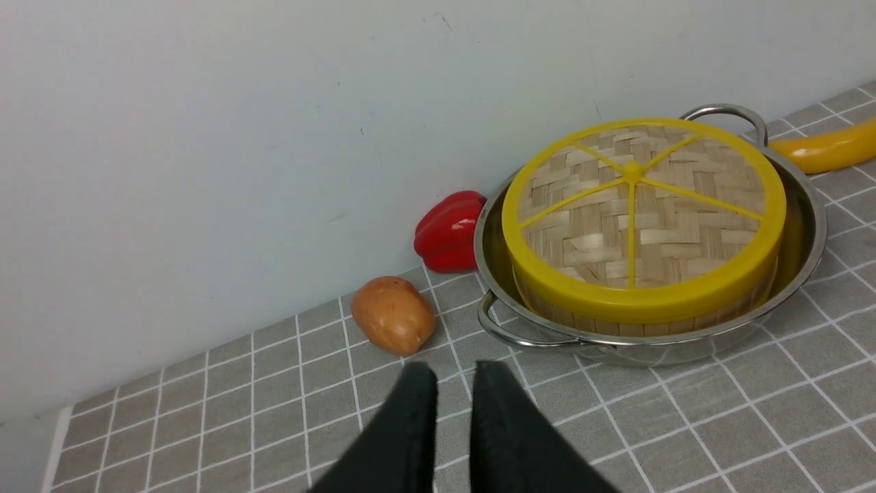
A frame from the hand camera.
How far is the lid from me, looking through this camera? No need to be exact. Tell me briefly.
47 cm or so.
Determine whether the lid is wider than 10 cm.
yes
